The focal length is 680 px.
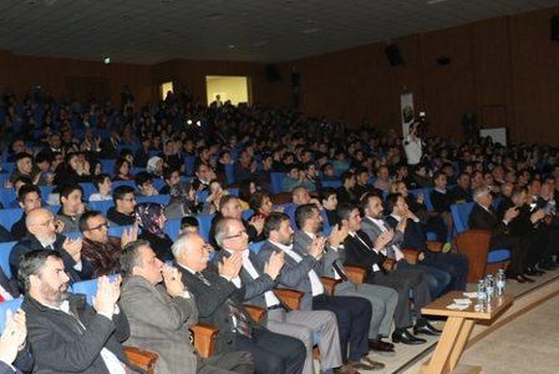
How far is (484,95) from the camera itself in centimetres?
1610

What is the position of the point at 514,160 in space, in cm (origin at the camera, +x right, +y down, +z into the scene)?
(422, -48, 1239)

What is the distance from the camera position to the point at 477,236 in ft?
20.6

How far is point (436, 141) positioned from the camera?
14.9 meters

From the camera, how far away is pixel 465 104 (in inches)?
647

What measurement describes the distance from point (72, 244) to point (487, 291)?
94.9 inches

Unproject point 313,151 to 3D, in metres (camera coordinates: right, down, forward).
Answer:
(0.57, -0.61, 11.68)

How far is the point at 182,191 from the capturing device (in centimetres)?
656

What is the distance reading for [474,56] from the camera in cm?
1604

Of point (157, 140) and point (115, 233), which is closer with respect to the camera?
point (115, 233)

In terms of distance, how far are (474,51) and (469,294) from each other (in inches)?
500

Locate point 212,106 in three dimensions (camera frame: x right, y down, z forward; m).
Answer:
(-1.51, -1.79, 15.24)

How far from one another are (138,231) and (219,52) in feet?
43.6

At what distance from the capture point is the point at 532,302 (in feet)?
18.5

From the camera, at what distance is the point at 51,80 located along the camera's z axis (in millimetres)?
16657

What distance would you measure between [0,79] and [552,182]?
12.2m

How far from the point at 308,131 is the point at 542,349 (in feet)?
36.4

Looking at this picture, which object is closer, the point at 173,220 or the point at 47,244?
the point at 47,244

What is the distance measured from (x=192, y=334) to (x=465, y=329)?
5.78ft

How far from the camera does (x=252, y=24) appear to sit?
545 inches

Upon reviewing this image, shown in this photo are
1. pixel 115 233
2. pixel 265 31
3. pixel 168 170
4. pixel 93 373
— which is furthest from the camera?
pixel 265 31

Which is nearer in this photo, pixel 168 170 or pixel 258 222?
pixel 258 222

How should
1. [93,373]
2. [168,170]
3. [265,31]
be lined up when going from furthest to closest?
[265,31] → [168,170] → [93,373]
